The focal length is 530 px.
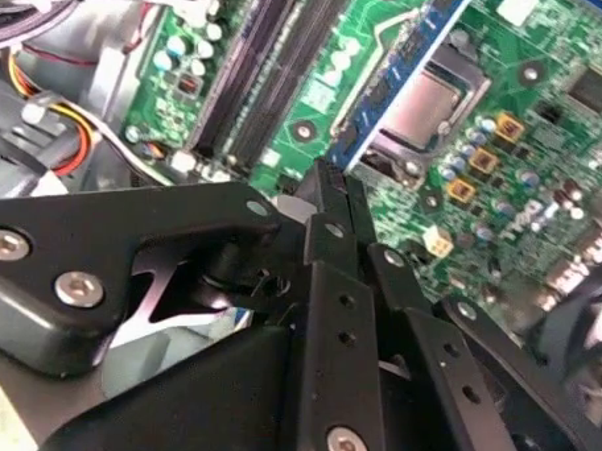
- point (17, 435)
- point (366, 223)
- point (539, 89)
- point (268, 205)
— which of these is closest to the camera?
point (17, 435)

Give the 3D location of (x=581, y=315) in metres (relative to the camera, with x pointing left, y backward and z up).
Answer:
(-0.124, -0.231, -0.040)

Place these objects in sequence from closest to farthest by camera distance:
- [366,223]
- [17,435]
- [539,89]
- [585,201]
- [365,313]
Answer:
[17,435] → [365,313] → [366,223] → [539,89] → [585,201]

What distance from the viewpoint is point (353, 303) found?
0.10 meters

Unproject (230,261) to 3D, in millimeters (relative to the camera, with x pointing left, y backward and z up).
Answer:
(15, -111, -8)

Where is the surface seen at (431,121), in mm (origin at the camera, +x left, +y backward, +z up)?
(-60, -244, 48)

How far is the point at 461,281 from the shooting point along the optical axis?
0.967 ft

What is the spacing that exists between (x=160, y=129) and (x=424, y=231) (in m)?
0.15

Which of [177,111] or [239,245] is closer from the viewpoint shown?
[239,245]

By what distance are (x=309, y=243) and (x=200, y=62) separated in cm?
14.5

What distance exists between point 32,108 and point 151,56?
0.06 meters

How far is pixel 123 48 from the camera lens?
250mm

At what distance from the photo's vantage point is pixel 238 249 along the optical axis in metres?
0.11

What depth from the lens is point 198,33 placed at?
0.23 m

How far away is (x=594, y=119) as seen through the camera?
0.24 meters

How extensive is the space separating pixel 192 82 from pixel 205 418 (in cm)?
20.0

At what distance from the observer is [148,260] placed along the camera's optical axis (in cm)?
9.4

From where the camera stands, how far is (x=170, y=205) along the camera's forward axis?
0.10m

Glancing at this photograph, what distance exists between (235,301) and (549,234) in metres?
0.22

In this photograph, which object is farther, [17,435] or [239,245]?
[239,245]

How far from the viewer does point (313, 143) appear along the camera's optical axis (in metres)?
0.26

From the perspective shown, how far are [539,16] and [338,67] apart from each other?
0.09 meters
